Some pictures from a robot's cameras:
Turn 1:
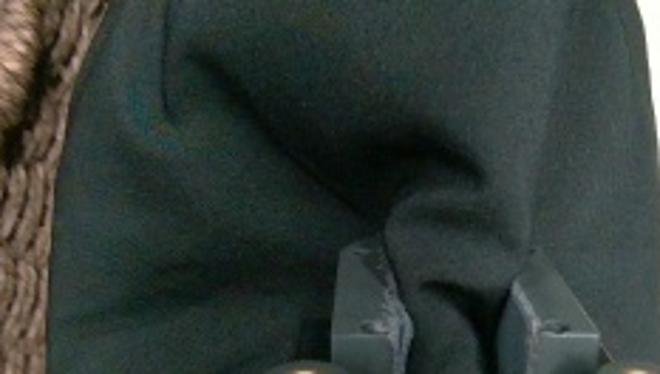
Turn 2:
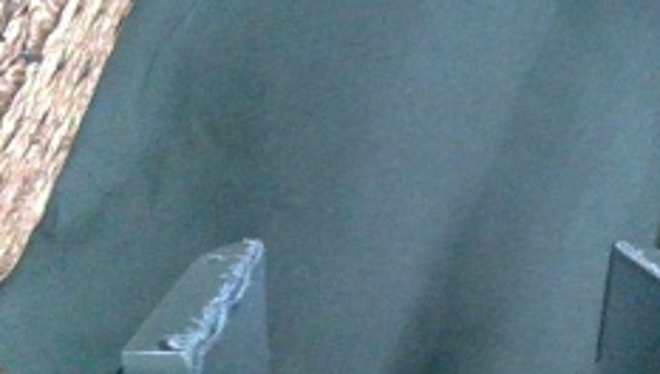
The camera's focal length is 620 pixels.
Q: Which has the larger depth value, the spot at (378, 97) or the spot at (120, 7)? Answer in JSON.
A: {"value": "spot at (120, 7)"}
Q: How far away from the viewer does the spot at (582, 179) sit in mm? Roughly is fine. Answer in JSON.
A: {"value_mm": 172}
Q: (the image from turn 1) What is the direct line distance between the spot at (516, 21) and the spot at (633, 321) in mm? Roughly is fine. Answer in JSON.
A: {"value_mm": 75}
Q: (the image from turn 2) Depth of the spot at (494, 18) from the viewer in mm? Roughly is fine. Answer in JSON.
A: {"value_mm": 172}
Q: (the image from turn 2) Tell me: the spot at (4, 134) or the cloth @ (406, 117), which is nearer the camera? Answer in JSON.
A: {"value": "cloth @ (406, 117)"}
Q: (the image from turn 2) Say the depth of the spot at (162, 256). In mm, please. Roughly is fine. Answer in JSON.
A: {"value_mm": 170}
